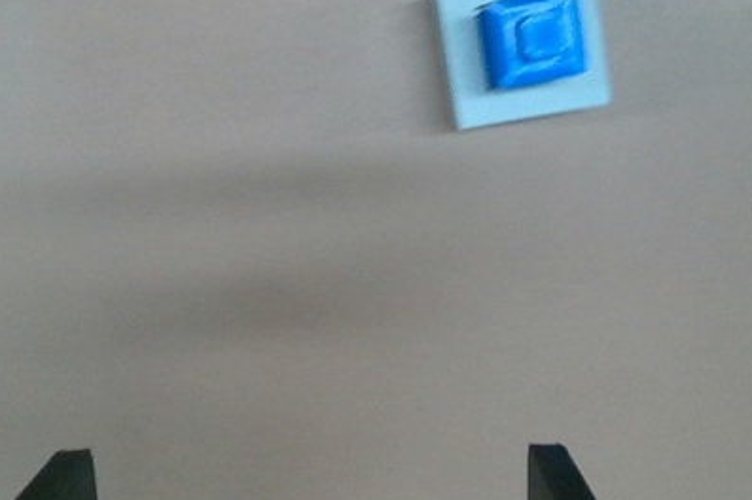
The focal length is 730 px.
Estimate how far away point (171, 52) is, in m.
0.518
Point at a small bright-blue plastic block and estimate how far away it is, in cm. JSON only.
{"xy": [521, 42], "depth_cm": 41.3}
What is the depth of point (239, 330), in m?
0.542
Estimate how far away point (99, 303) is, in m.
0.546
